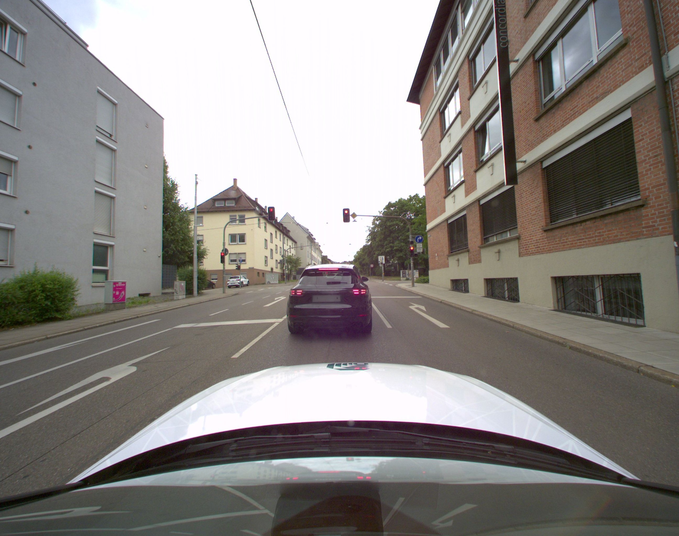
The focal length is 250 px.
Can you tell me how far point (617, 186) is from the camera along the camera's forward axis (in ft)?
20.0

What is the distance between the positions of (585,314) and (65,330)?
14.8 meters

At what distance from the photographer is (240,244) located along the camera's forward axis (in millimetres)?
37676

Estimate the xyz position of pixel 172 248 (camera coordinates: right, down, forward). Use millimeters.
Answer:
(-12804, -1299, 18939)

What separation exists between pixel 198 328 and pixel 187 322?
1.48 metres

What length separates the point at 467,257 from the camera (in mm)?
13440

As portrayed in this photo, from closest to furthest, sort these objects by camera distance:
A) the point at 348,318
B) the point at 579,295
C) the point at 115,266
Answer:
the point at 348,318, the point at 579,295, the point at 115,266

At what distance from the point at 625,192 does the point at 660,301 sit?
8.24ft

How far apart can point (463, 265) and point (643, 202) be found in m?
8.54

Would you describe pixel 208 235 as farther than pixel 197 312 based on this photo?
Yes

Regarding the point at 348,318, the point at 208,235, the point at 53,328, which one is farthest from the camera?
the point at 208,235

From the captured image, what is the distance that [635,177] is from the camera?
559 centimetres

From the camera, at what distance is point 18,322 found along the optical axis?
26.5ft

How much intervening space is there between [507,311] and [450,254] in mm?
7958

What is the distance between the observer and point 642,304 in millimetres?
5519

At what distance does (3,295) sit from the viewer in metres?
7.54

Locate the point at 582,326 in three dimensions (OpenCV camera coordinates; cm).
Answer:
(539, 135, 575)

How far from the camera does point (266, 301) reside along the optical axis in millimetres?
13288

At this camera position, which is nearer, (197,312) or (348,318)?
(348,318)

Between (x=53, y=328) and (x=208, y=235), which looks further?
(x=208, y=235)

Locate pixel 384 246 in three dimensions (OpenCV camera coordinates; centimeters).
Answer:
(699, -341, 4378)

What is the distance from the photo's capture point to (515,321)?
6.61 metres

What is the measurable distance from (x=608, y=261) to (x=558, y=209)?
2.21 m
